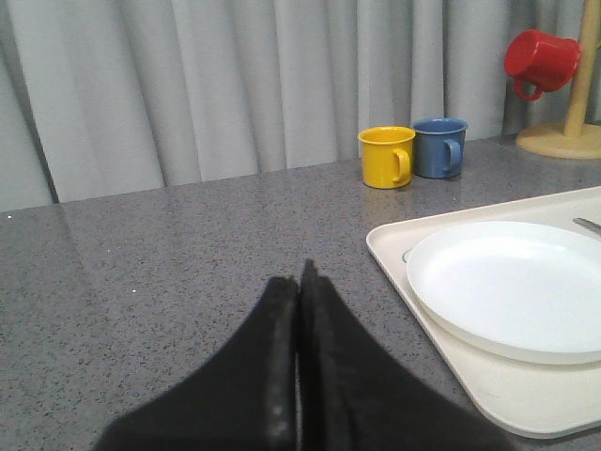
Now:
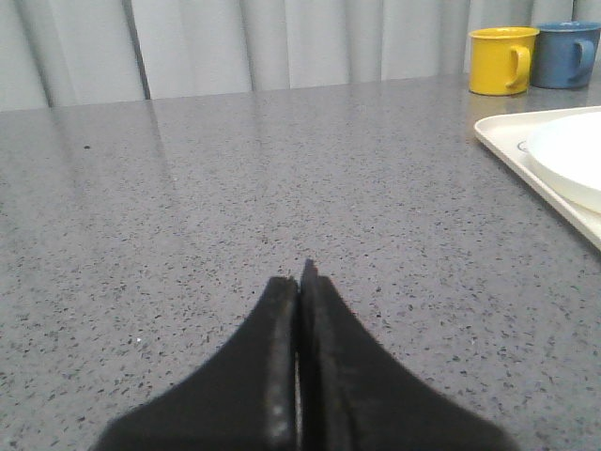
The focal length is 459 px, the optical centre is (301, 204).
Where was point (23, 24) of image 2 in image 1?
out of view
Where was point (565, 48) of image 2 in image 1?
[438, 147]
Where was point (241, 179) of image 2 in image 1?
[159, 317]
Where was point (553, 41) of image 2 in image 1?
[428, 141]
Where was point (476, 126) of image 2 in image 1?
[367, 239]
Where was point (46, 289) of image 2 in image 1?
out of view
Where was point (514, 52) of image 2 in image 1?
[395, 155]
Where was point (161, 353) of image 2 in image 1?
out of view
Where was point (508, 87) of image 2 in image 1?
[395, 182]
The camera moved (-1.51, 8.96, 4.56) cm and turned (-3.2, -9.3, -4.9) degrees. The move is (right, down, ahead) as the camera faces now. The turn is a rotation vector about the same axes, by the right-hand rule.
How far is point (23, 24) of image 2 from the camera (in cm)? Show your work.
Same point in image 1: out of view, so can't triangulate
Estimated depth ≈ 64.3 cm
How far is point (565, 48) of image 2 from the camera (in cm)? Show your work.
Same point in image 1: (438, 147)
Lens distortion: small
Without the rotation = (438, 147) rotated by (3.2, 9.3, 4.9) degrees = (532, 132)
Parallax in y = 132 − 48 = 84 px
Pixels from centre = 132 − 204 = -72 px
Depth = (focal length × move down − pixels from centre × move ahead) / parallax = (459 × 8.96 − (-72) × 4.56) / 84 = (4112.64 − (-328.32)) / 84 = 4440.96 / 84 = 52.9 cm
